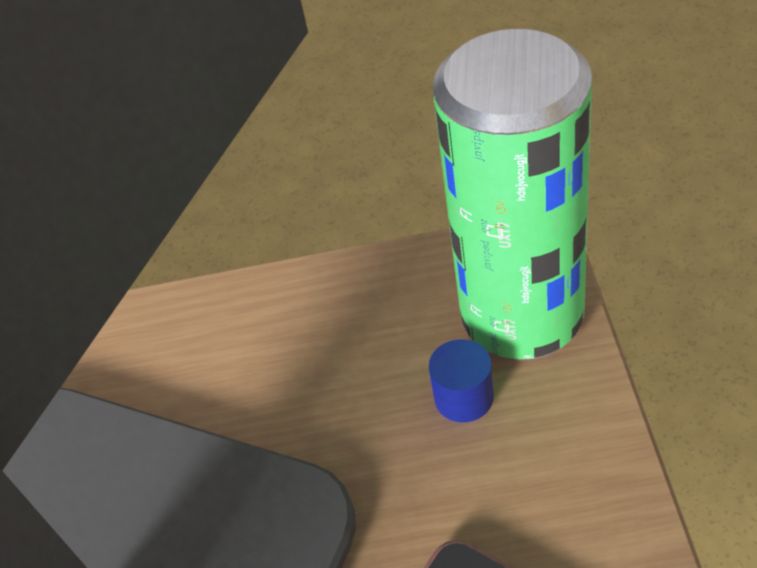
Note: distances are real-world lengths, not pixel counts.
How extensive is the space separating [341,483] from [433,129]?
155.1cm

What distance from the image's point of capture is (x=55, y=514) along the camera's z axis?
387mm

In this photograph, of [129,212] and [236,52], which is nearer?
[129,212]

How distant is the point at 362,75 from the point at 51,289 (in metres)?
1.77

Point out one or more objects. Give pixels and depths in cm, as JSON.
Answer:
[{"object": "cylinder", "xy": [461, 380], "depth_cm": 38.4}]

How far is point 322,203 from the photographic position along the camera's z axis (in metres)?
1.79

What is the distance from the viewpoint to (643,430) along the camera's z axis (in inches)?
15.18

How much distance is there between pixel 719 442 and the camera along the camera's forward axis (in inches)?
54.24

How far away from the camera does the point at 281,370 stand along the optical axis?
0.43 metres

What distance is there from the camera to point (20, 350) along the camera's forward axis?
0.30m

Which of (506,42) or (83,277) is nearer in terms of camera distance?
(83,277)

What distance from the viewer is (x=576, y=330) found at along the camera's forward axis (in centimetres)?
41.2

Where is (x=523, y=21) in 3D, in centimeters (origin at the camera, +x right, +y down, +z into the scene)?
(30.3, -54.9, 205.6)

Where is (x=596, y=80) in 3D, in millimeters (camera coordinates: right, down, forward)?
(423, -396, 1906)

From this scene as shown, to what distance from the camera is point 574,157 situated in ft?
1.09

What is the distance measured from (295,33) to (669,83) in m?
1.60

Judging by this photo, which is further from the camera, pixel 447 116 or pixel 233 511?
pixel 233 511

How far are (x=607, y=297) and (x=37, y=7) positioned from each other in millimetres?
1378
